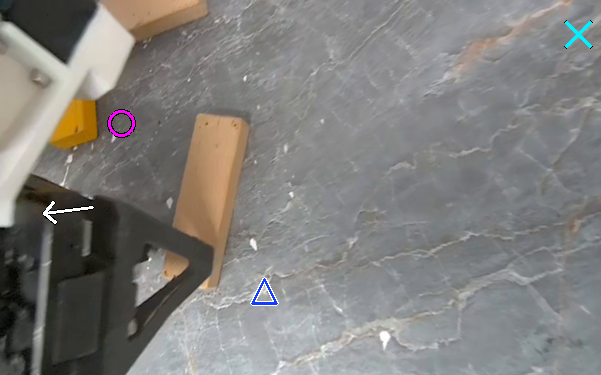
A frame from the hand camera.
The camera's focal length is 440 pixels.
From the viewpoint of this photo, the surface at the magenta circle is 0.273 m away.
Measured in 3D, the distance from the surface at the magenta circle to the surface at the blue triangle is 0.139 m.
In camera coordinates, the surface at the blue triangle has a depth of 0.236 m.
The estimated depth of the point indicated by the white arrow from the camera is 0.146 m.
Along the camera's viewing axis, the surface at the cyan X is 0.222 m out.
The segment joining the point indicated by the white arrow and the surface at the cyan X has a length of 0.248 m.
